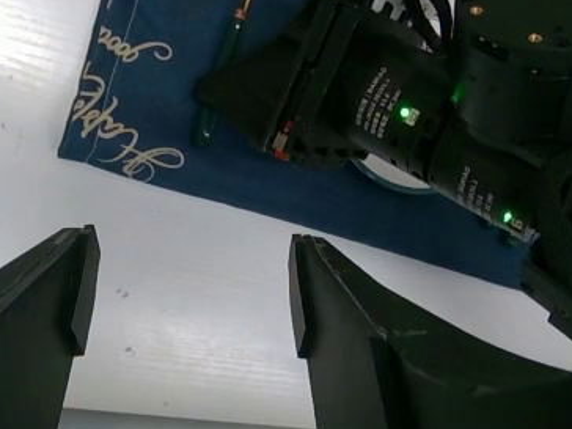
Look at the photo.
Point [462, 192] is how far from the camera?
278 mm

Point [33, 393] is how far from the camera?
109 mm

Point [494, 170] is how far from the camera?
262 mm

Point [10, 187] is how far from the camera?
358 mm

